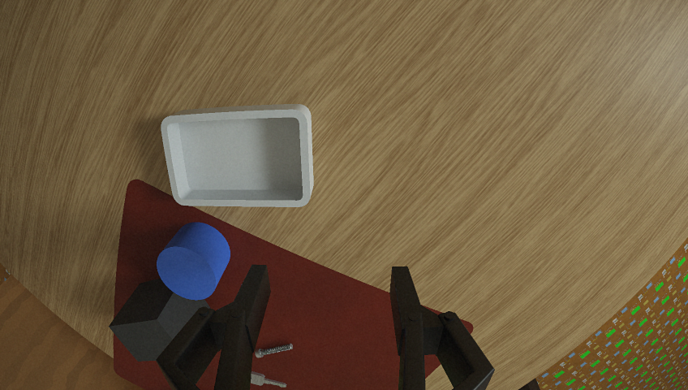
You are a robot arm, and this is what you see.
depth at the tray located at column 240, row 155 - 0.241 metres
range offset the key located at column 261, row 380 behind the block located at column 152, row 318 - 0.112 metres
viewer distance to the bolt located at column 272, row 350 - 0.318 metres
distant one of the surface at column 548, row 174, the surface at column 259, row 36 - the surface at column 548, row 174
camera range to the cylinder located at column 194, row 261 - 0.238 metres
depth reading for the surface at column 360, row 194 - 0.255 metres
